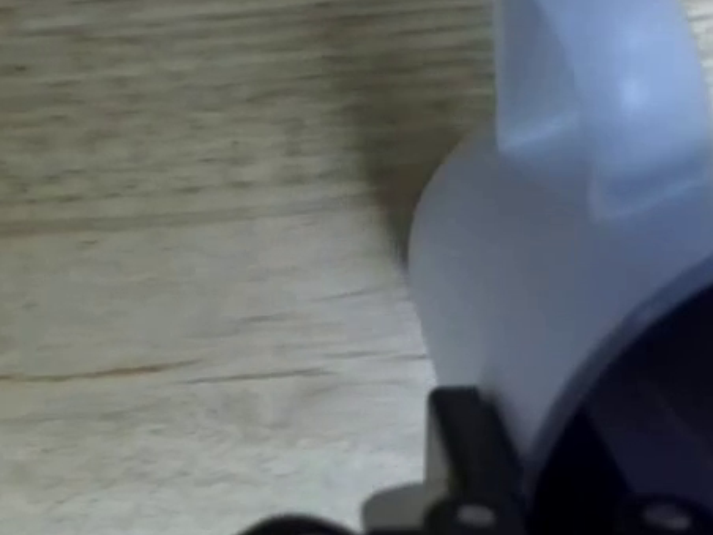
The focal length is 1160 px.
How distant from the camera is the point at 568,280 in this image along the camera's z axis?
157 mm

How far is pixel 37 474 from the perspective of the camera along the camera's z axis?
30.8 centimetres

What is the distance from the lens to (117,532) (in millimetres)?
314

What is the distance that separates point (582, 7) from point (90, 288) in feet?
0.559

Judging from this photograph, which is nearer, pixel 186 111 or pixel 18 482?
pixel 186 111

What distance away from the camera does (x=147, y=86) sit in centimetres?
27.9

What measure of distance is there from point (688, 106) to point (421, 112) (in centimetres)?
12.7

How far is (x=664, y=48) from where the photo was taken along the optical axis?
15.9cm

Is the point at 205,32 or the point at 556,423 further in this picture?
the point at 205,32

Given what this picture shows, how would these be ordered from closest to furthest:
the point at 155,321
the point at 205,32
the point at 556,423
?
the point at 556,423
the point at 205,32
the point at 155,321

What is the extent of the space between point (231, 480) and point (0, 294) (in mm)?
79

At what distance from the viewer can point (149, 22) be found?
27.4 centimetres

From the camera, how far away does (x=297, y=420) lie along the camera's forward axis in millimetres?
305

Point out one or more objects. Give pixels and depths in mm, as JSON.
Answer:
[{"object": "cup", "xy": [549, 248], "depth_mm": 170}]

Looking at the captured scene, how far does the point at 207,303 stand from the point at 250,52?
64mm

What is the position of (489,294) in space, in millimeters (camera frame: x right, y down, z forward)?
(21, 4, 183)

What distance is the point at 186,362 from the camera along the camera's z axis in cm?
30.0

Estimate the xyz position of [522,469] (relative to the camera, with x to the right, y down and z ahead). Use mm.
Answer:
(21, 26, 147)
